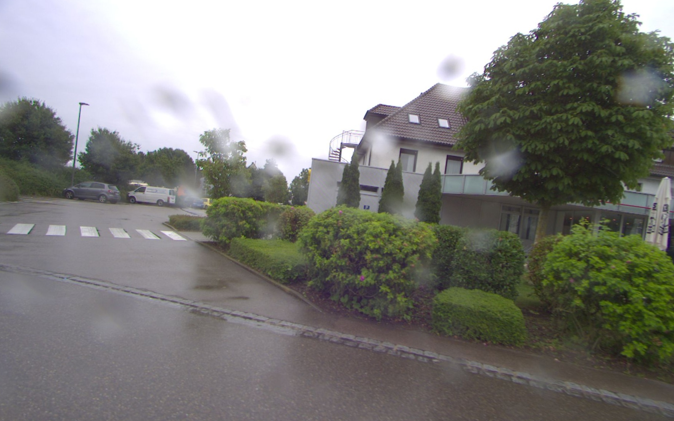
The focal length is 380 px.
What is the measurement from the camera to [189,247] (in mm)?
10739

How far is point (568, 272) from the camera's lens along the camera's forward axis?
549cm

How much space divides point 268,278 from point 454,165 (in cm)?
2090

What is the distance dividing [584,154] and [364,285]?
20.5 feet

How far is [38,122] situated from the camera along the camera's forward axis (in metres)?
30.4

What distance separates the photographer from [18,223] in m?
11.8

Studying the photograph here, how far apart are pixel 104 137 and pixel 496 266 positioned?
135ft

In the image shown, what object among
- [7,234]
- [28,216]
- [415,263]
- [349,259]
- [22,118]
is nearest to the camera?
[415,263]

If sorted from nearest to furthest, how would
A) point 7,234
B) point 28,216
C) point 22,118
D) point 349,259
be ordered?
point 349,259 < point 7,234 < point 28,216 < point 22,118

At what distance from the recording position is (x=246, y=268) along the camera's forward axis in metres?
8.59

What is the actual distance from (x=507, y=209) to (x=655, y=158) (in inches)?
459

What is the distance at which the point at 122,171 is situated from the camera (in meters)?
38.2

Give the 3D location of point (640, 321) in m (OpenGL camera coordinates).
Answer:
(3.98, -1.40, -4.85)

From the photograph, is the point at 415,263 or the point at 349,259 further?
the point at 349,259

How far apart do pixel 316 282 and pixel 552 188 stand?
20.3 feet

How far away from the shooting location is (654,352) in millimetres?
5418

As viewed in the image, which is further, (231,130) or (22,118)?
(22,118)

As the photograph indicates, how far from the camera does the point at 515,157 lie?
9.42 meters

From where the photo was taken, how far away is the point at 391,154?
82.7 feet

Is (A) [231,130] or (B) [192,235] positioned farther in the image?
(A) [231,130]

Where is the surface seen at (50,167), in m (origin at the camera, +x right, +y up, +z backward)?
(-22.69, 3.26, -30.08)

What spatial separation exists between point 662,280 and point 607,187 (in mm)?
5616

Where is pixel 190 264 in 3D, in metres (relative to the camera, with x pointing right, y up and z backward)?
(-3.22, -1.15, -8.26)
